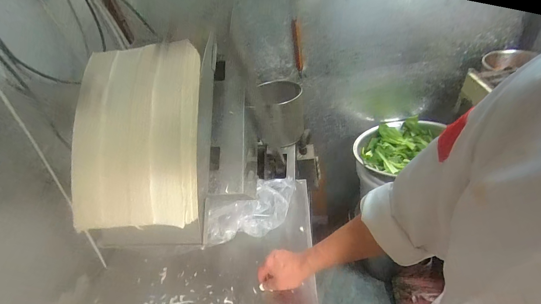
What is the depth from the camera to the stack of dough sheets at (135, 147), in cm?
47.0
